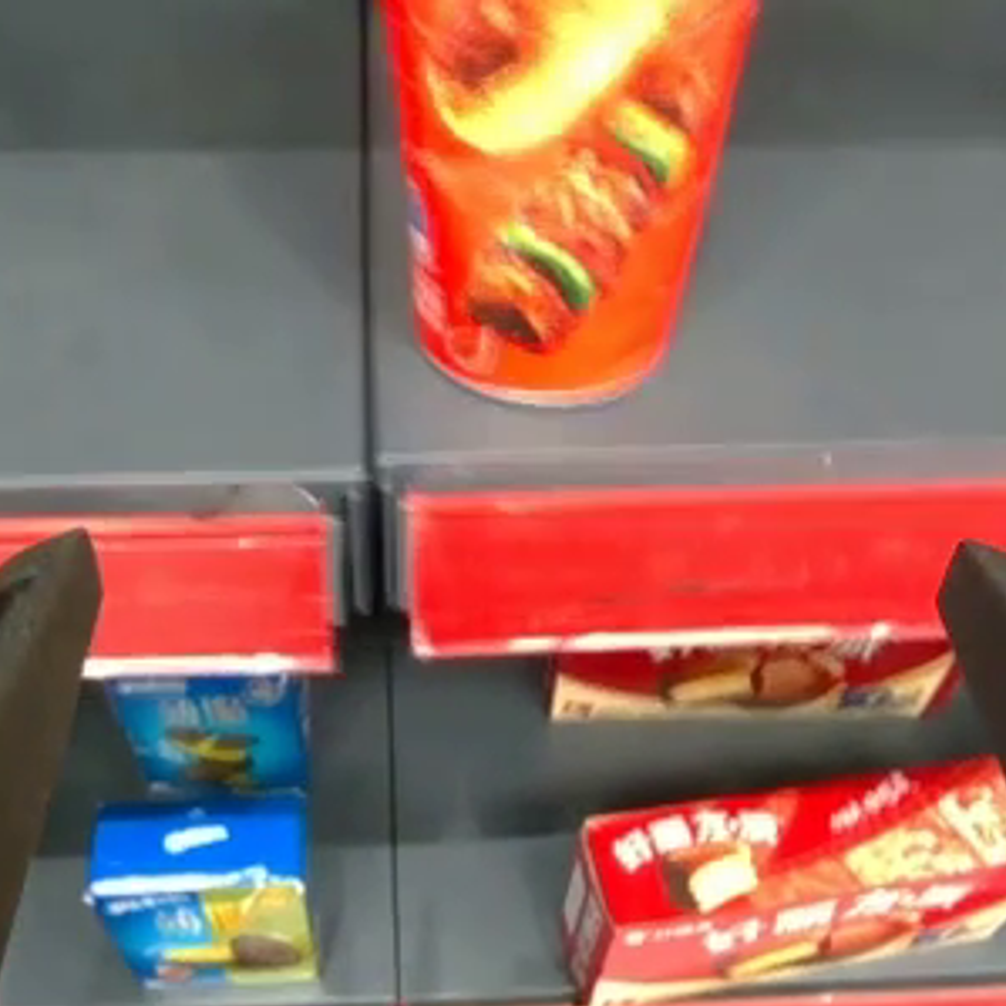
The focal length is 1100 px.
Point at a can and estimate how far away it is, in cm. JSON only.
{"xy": [563, 95], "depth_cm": 21.5}
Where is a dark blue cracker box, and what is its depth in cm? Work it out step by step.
Location: (196, 863)
Endpoints: (89, 899), (304, 887)
Span in the image = √((304 - 89)² + (899 - 887)²) = 215 px
Actual span ≈ 9.6 cm
Depth = focal length × actual span / span in the image = 1100 × 9.6 / 215 = 49.1 cm
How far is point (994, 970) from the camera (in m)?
0.591
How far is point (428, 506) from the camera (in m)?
0.256
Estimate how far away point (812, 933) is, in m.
0.544
